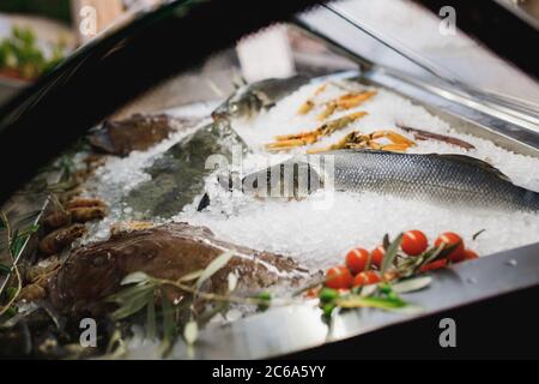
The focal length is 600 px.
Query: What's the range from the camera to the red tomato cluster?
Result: 70.3 centimetres
